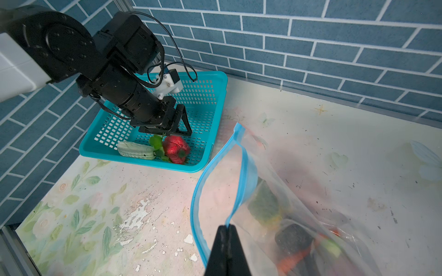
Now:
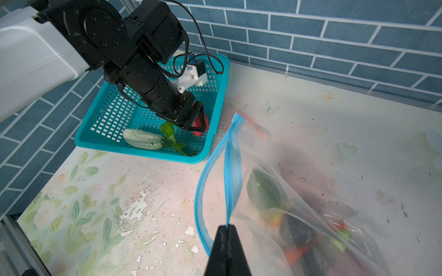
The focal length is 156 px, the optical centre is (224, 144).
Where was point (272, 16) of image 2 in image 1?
[266, 37]
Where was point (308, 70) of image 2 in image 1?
[301, 84]
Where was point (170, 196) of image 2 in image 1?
[170, 205]
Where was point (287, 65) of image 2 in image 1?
[281, 80]
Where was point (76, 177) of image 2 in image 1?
[77, 187]
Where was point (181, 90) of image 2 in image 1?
moved
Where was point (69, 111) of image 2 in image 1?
[73, 122]
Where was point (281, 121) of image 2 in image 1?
[277, 132]
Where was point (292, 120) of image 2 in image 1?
[287, 131]
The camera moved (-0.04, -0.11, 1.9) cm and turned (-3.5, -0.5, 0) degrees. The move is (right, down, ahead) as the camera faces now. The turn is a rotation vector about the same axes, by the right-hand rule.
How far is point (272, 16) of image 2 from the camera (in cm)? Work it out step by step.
Match in image 1: (266, 37)
Lens distortion: small, but non-square pixels can throw off triangulation
Depth ≈ 37.4 cm
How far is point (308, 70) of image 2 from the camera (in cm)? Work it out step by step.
Match in image 1: (301, 84)
Lens distortion: small
With the camera's turn undone = (301, 84) rotated by (3.5, 0.5, 0) degrees = (305, 72)
Shift in x = 305 − 308 = -3 px, too small to triangulate
Depth ≈ 44.1 cm
